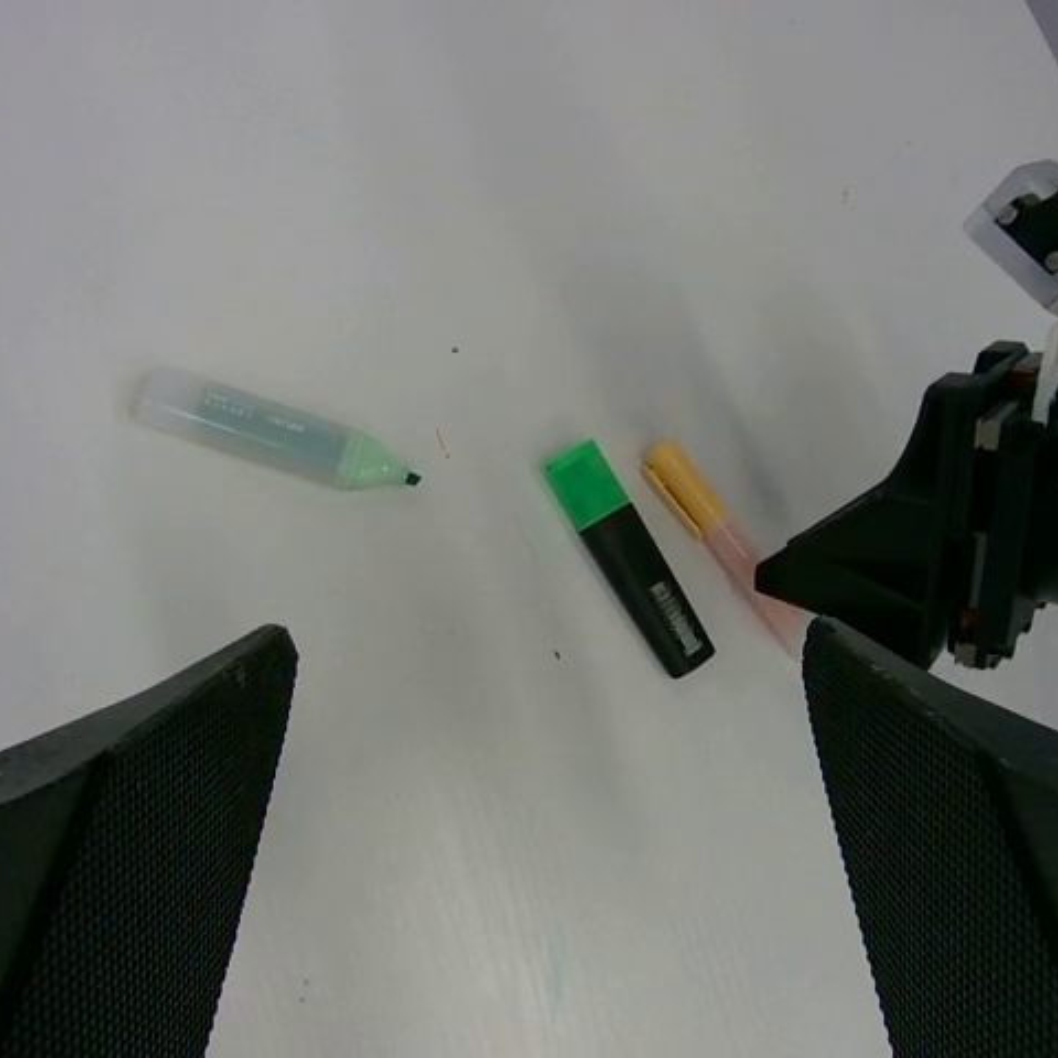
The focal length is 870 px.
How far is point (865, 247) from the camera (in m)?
0.50
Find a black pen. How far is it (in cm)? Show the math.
Pixel: (640, 576)
Opposite edges: (565, 453), (694, 668)
Size in the image = sqrt((694 - 565)**2 + (668 - 453)**2) = 251 px
Real size ~ 10.4 cm
Depth = focal length * real size / size in the image = 870 * 10.4 / 251 = 36.0 cm
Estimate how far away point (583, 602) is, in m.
0.36
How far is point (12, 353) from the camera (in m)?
0.30
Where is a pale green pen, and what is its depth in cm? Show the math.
Pixel: (265, 428)
Opposite edges: (135, 388), (417, 483)
Size in the image = sqrt((417 - 135)**2 + (483 - 388)**2) = 298 px
Real size ~ 10.8 cm
Depth = focal length * real size / size in the image = 870 * 10.8 / 298 = 31.5 cm
